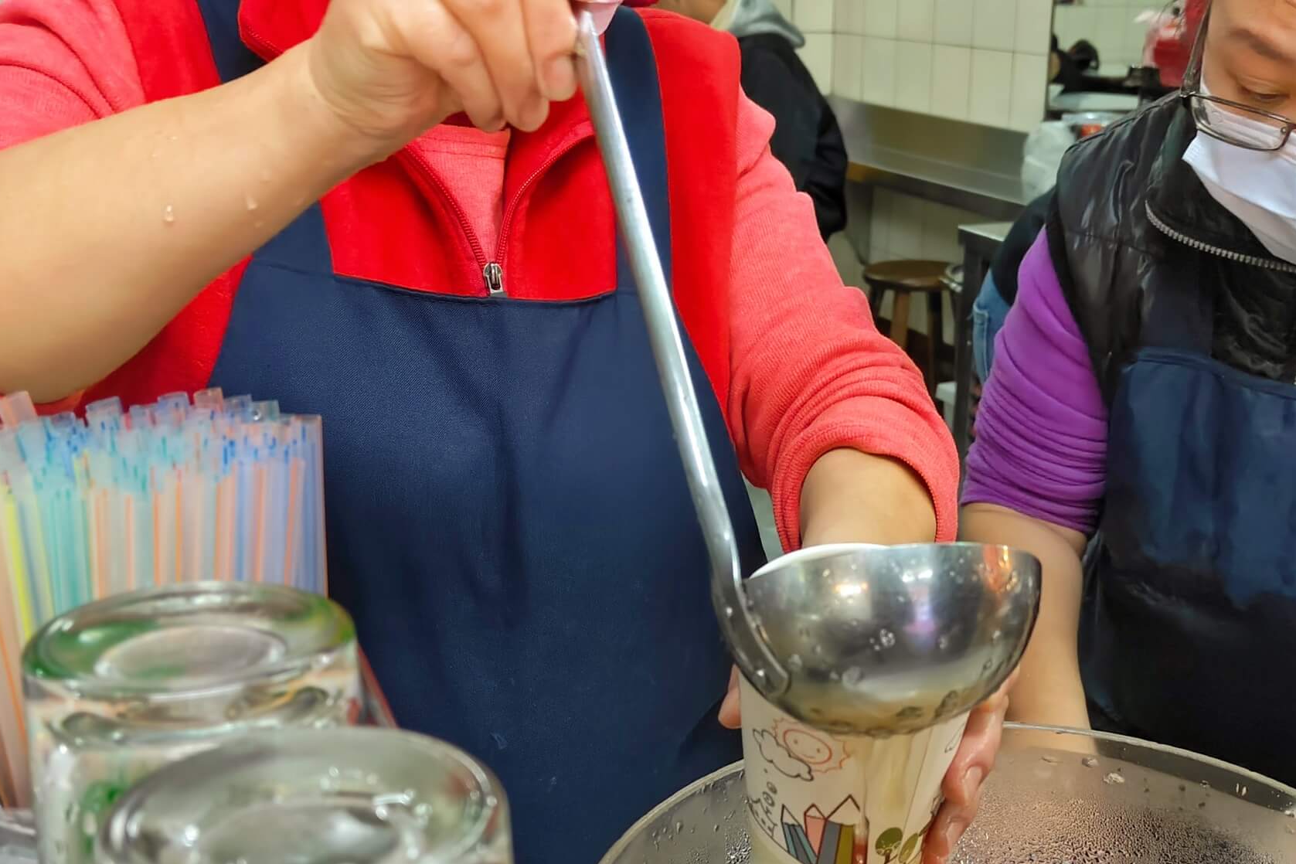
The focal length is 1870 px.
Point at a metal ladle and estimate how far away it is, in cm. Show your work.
Pixel: (824, 600)
Endpoints: (577, 5), (938, 720)
Size in the image = √((938 - 577)² + (720 - 5)²) = 801 px
Physical size ≈ 28.3 cm
Depth = focal length × physical size / size in the image = 1870 × 28.3 / 801 = 66.1 cm
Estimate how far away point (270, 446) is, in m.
0.59
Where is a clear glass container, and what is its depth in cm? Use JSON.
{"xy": [145, 726], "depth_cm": 46.3}
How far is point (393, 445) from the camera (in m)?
0.86
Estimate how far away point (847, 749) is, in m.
0.67
